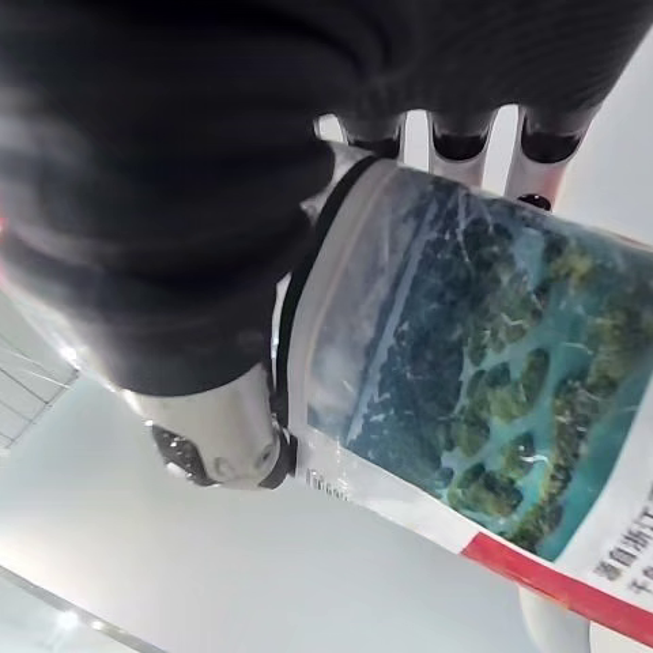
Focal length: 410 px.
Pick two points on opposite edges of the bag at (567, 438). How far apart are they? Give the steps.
Actual span ~ 6.7 cm
Opposite edges: (517, 581), (636, 245)
Apparent span = sqrt((636 - 517)**2 + (581 - 245)**2) = 356 px
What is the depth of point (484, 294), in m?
0.07
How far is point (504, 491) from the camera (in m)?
0.07
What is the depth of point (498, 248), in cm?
7.5
